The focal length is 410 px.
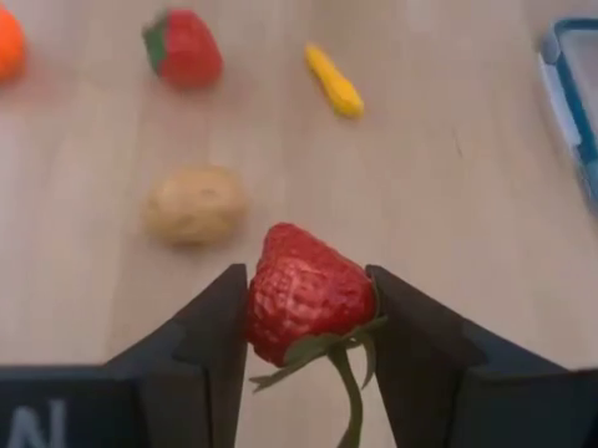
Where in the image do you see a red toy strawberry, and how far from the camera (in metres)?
(307, 289), 0.092 metres

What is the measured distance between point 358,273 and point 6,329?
7.91 inches

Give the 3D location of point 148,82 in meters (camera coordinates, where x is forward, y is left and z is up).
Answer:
(0.266, 0.102, 0.095)

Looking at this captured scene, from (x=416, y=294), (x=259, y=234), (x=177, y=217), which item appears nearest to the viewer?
(x=416, y=294)

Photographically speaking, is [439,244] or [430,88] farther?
[430,88]

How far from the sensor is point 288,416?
0.661 ft

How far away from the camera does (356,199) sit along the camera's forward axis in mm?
250

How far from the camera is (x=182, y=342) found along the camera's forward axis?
2.48 inches

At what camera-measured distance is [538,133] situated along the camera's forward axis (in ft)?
0.921

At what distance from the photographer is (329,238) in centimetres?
23.9

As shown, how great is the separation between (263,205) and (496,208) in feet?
0.469

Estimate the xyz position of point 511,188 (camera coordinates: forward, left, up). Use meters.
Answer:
(0.263, -0.133, 0.022)

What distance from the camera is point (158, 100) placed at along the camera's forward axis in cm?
26.2

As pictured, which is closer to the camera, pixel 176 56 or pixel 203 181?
pixel 203 181

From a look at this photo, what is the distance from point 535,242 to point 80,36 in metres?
0.330

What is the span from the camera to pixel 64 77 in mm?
262

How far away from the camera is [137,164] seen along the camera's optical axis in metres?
0.243

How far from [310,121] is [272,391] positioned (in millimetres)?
166
